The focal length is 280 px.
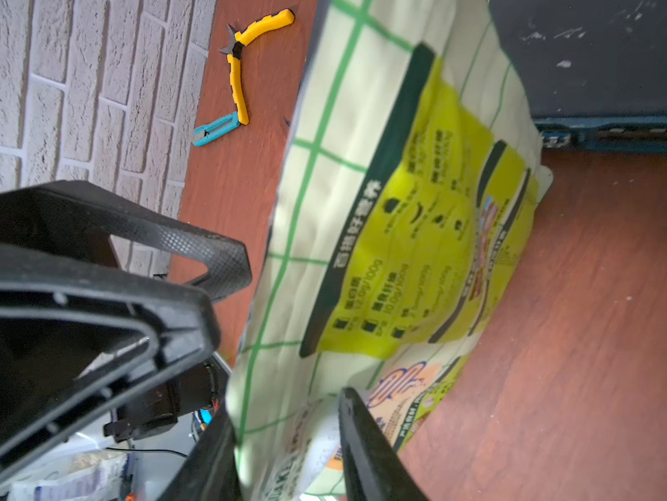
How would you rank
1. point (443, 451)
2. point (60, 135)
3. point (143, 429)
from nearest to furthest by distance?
1. point (443, 451)
2. point (143, 429)
3. point (60, 135)

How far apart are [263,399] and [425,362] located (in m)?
0.085

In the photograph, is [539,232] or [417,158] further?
[539,232]

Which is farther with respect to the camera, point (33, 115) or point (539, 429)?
point (33, 115)

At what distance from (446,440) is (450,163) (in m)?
0.238

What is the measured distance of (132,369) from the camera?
0.069 m

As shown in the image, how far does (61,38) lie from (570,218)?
694 millimetres

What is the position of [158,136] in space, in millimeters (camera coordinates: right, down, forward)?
(-368, -223, 544)

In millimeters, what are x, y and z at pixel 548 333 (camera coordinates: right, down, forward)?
(140, 51, 211)

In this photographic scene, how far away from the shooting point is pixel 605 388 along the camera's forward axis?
195 millimetres

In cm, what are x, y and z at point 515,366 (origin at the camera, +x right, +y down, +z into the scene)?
(12.5, 7.6, 21.9)

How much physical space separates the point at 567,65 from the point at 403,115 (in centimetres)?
18.0

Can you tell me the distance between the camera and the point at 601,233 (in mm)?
199

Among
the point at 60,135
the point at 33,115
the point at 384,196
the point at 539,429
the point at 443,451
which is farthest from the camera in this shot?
the point at 60,135

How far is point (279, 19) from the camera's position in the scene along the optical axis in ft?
1.227

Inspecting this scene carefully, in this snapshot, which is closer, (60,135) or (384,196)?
(384,196)

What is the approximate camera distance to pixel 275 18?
14.82 inches

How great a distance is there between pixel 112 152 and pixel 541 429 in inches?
27.26

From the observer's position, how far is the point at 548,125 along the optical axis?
18.5cm

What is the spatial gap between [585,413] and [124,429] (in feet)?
1.413

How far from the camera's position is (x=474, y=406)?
23.2cm

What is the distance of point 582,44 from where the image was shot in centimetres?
17.5

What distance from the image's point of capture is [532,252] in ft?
0.713
